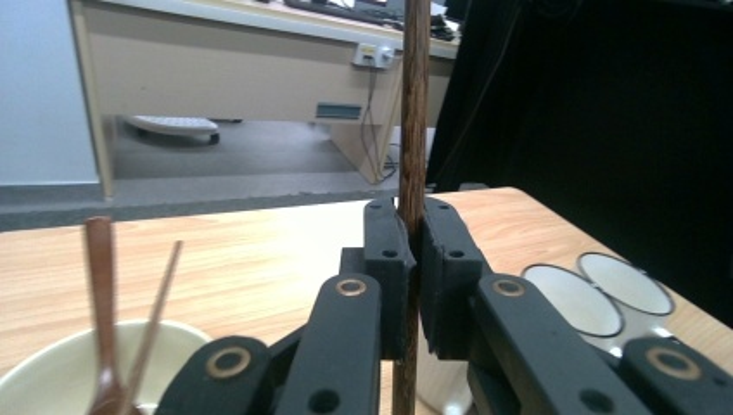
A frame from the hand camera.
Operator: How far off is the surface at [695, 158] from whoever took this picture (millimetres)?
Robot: 1067 mm
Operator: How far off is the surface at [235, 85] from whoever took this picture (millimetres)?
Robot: 1395 mm
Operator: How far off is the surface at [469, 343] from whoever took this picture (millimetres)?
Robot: 80 mm
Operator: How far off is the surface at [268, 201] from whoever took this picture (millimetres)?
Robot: 1590 mm
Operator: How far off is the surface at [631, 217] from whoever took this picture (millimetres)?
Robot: 1226 mm
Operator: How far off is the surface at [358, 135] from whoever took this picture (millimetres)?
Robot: 1939 mm
